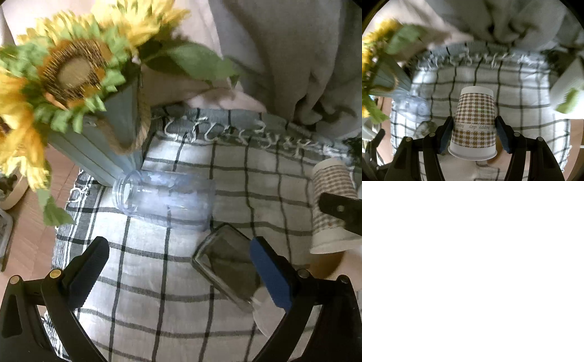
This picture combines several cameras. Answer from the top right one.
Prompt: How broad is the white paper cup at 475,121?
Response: Approximately 5.1 centimetres.

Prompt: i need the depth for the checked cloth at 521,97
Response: Approximately 19.1 centimetres.

